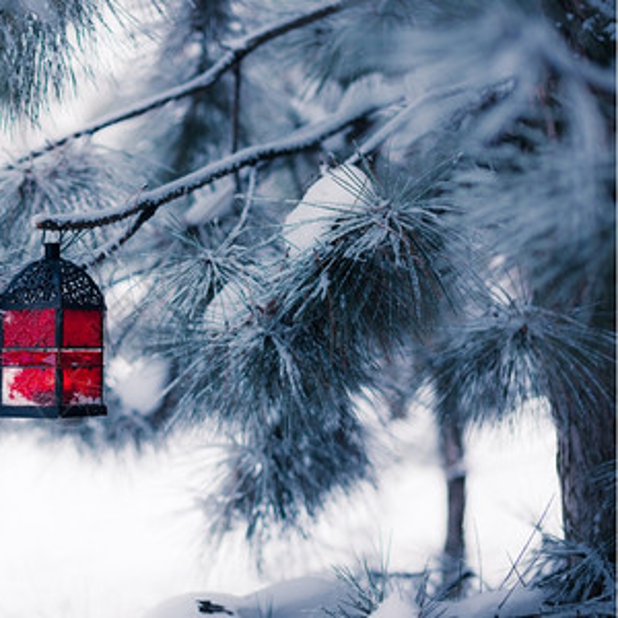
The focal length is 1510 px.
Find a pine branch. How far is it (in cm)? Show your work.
Position in the image: (215, 172)
Opposite edges: (33, 225), (396, 101)
Span in pixels = sqrt((396 - 33)**2 + (225 - 101)**2) = 384 px
True span ~ 50.9 cm
Distance = focal length * true span / span in pixels = 1510 * 50.9 / 384 = 200.2 cm
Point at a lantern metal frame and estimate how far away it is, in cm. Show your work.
Position in the image: (56, 297)
Opposite edges: (52, 417), (54, 244)
Span in pixels = sqrt((54 - 52)**2 + (417 - 244)**2) = 173 px
True span ~ 20.3 cm
Distance = focal length * true span / span in pixels = 1510 * 20.3 / 173 = 177.2 cm
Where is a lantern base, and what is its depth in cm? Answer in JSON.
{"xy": [50, 410], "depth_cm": 174.3}
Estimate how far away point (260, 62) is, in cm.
298.6
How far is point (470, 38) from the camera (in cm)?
132.4
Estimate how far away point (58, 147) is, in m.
2.204
